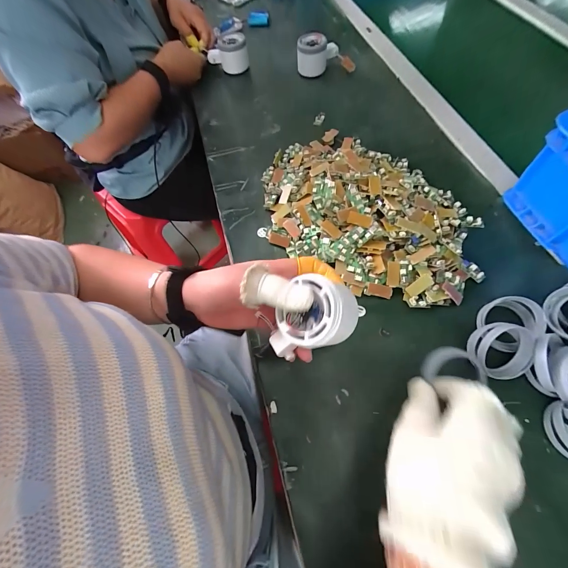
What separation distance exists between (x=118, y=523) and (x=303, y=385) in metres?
0.202

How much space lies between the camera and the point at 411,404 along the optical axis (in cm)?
24.4

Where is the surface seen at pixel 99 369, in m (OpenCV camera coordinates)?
(-0.125, 0.058, 0.195)

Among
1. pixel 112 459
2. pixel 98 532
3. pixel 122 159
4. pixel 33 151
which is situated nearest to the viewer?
pixel 98 532

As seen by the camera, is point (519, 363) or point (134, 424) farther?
point (519, 363)

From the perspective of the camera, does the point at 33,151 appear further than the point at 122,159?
Yes

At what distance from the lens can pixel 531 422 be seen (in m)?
0.296

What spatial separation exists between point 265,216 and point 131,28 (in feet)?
1.688

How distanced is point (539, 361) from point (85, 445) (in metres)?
0.402

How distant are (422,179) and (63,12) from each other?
1.967 feet

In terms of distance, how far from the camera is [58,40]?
0.444 meters

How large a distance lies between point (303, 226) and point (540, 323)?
292 millimetres

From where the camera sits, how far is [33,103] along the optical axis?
45.5 centimetres

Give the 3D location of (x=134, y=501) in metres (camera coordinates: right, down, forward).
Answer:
(-0.087, 0.127, 0.168)

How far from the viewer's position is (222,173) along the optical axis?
19.28 inches

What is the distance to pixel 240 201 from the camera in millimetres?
453

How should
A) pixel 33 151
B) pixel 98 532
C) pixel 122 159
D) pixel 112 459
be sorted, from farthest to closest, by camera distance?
pixel 33 151, pixel 122 159, pixel 112 459, pixel 98 532

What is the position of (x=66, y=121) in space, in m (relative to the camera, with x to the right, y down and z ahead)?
(-0.359, -0.269, 0.476)

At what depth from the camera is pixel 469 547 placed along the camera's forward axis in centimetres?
16.5

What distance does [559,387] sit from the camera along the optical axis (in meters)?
0.285

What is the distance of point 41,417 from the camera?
0.539 feet

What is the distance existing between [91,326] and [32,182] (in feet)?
6.353
